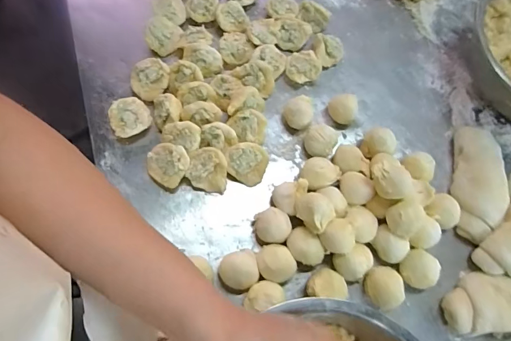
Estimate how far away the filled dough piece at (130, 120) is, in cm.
50.4
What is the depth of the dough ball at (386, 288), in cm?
44.0
